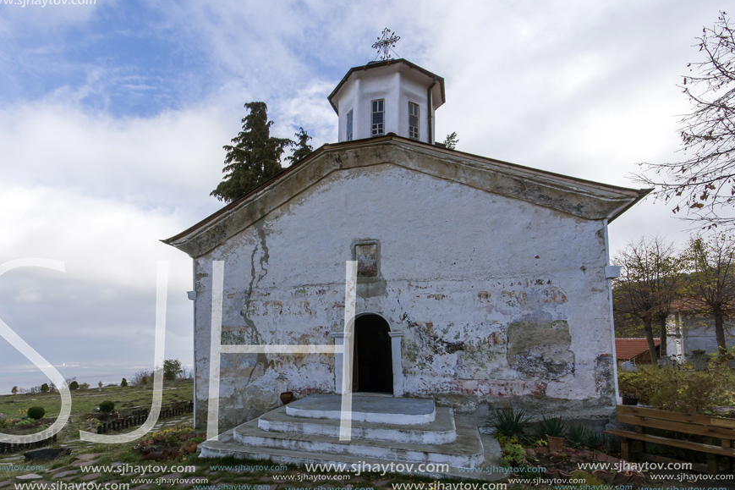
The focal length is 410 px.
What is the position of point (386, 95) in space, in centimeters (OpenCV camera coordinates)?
(59, -465, 1263)

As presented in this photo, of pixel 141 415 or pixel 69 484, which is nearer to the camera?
pixel 69 484

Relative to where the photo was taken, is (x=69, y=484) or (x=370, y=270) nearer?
(x=69, y=484)

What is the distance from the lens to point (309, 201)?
10.1 meters

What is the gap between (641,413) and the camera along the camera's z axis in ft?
23.2

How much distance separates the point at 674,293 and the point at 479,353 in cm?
1572

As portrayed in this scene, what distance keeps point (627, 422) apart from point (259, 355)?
766 centimetres

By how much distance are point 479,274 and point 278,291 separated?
15.7 ft

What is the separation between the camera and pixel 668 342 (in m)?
28.9

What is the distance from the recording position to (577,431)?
748 cm

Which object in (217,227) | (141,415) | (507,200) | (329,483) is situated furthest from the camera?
(141,415)

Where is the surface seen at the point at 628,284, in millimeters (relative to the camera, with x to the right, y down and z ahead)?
(13007, 1980, 20547)

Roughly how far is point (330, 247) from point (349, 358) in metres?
2.63

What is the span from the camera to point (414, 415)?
22.3 feet

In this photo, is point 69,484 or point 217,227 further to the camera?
point 217,227

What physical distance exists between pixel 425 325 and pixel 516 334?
1.84 meters

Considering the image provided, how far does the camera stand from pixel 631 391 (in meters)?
8.88

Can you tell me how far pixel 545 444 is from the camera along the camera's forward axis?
7231mm

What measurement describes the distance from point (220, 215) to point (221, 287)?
1853 millimetres

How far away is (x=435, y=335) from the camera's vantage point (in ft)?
28.4

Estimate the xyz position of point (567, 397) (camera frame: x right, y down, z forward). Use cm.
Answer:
(383, 291, 783)

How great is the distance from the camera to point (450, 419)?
7.27 meters

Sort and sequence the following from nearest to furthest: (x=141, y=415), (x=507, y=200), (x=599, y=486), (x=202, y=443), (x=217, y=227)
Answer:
(x=599, y=486)
(x=202, y=443)
(x=507, y=200)
(x=217, y=227)
(x=141, y=415)
